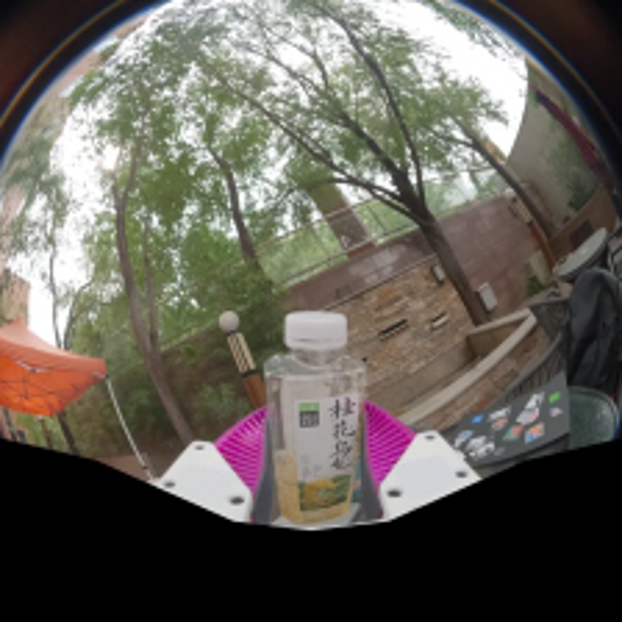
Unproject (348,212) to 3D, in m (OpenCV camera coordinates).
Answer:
(0.564, -1.525, 3.568)

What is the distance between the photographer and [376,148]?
10.918ft

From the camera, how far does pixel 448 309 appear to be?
3.274 metres

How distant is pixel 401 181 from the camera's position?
11.468 feet

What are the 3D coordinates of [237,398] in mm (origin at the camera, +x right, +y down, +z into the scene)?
(-889, 1052, 2648)

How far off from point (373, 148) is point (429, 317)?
291.4 centimetres

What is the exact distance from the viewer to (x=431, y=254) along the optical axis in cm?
349.0

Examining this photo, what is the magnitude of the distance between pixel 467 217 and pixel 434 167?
1179 mm

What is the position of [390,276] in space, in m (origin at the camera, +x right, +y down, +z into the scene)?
(1.148, -0.494, 3.444)

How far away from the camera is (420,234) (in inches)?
140.75

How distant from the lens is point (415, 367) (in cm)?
311.8

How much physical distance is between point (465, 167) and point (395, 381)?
15.212 ft

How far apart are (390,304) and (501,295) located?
2.136m

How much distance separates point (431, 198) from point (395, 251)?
1363mm

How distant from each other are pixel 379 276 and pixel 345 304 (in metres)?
0.663

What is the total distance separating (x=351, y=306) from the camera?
132.20 inches

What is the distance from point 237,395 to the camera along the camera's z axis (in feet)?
8.708

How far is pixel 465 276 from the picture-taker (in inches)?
130.82
